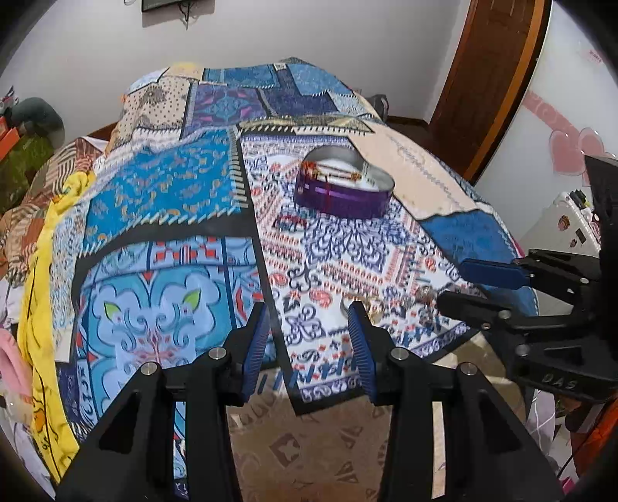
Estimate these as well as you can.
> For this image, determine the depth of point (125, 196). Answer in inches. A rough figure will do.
I'd estimate 9 inches.
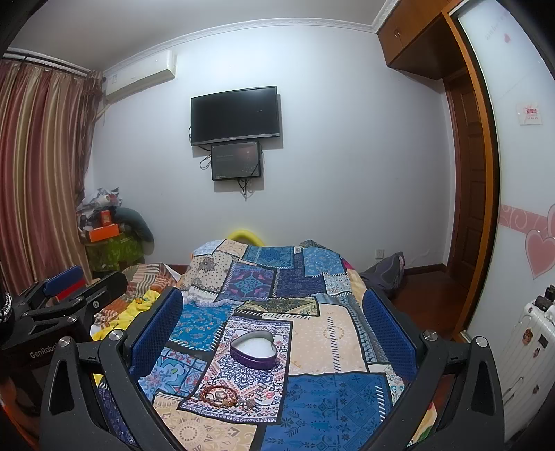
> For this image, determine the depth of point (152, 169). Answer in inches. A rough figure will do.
I'd estimate 68 inches.
